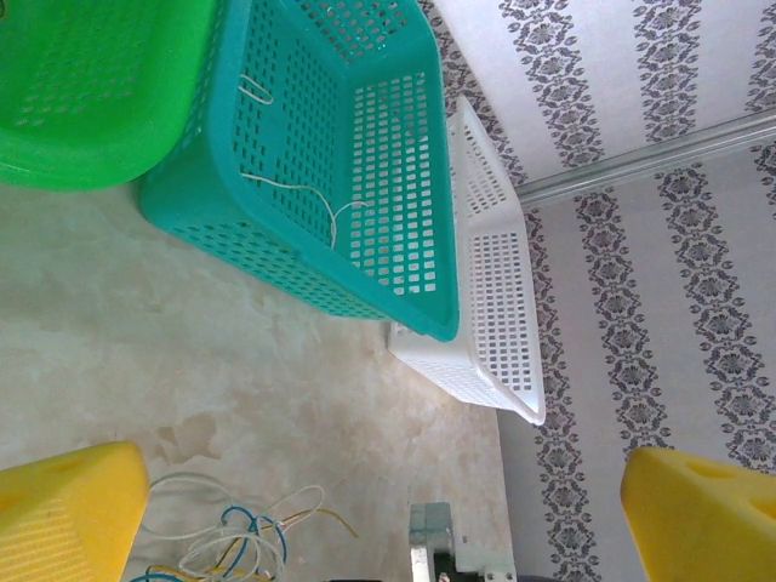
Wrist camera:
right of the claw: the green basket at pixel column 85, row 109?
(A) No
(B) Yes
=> (A)
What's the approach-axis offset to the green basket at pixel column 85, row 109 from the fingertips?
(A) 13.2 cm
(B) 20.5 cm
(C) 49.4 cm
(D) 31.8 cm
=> (A)
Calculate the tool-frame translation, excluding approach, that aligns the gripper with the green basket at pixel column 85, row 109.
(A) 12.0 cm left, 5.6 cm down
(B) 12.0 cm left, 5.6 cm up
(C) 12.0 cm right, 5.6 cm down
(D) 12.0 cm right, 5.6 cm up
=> (B)
